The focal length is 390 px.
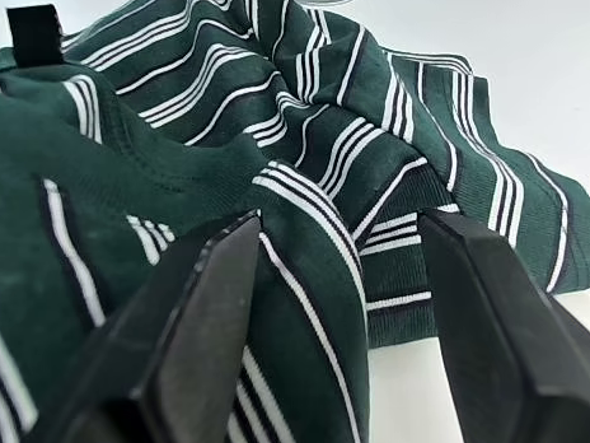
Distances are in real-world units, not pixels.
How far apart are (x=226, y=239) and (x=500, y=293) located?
0.051 m

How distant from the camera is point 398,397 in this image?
102 millimetres

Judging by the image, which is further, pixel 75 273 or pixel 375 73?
pixel 375 73

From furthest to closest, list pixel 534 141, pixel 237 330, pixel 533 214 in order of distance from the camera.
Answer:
pixel 534 141
pixel 533 214
pixel 237 330

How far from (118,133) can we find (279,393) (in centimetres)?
11.0

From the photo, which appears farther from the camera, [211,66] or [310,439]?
[211,66]

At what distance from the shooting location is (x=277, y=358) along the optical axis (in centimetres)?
9.4

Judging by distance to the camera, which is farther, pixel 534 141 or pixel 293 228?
pixel 534 141

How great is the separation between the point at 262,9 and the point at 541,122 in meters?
0.152

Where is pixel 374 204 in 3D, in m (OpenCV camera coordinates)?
(0.025, -0.005, 0.121)

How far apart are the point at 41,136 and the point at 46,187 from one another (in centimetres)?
1.8

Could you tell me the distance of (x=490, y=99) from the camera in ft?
0.647

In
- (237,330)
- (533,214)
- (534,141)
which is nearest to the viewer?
(237,330)

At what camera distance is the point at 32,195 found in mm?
111

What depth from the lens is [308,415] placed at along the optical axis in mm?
89

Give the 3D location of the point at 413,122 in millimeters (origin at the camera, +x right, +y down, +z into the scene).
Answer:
(43, -36, 135)

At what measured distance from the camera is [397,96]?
0.473 feet

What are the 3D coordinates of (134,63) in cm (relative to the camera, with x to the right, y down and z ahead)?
(-7.6, -7.6, 19.1)

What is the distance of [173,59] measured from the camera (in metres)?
0.193

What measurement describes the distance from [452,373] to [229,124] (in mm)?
132

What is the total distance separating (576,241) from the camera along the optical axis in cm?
12.2

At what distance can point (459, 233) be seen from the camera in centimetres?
7.3

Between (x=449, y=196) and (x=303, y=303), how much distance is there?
59 mm
